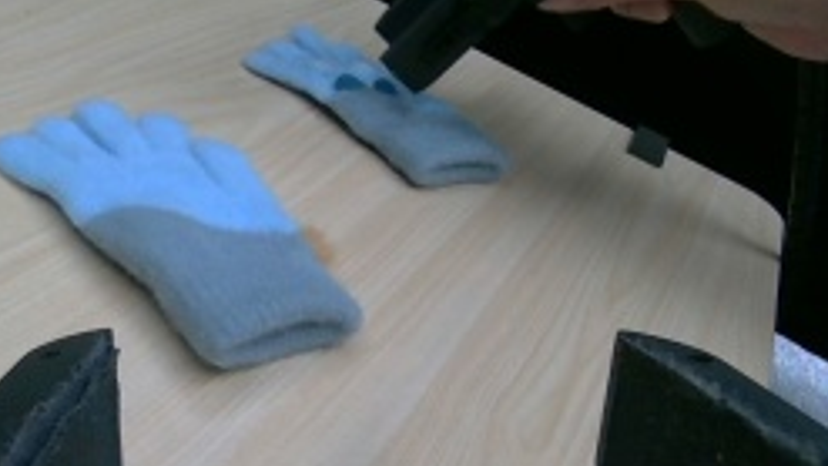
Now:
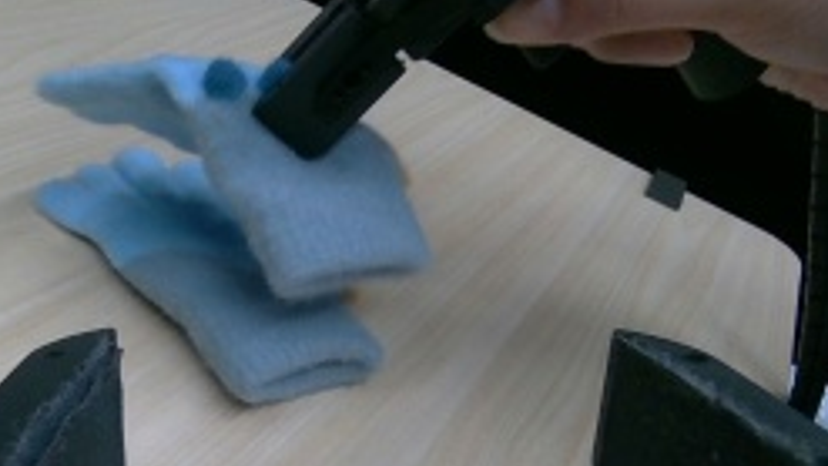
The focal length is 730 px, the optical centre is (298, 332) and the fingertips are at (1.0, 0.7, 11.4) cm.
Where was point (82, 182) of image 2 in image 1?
[38, 136]
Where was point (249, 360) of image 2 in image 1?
[220, 322]
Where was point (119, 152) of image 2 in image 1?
[79, 105]
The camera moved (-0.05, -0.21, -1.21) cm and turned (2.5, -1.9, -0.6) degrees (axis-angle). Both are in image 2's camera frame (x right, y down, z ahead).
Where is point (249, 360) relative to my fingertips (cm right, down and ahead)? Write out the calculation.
In image 1: (220, 322)
Lens distortion: small
With the camera's turn undone = (220, 322) rotated by (-2.5, 1.9, 0.6) degrees = (244, 353)
Parallax in y = 353 − 360 = -7 px, too small to triangulate
Estimated depth ≈ 20.6 cm
Right of the camera = (x − centre x) × depth ÷ focal length = (249 − 298) × 20.6 ÷ 730 = -1.4 cm
Down from the camera = (y − centre y) × depth ÷ focal length = (360 − 332) × 20.6 ÷ 730 = 0.8 cm
Offset = (right, down, depth) − fingertips = (-1.4, 0.8, 20.6) − (1.0, 0.7, 11.4) = (-2.4, 0.1, 9.2) cm
Is that point where the fingertips would close? no
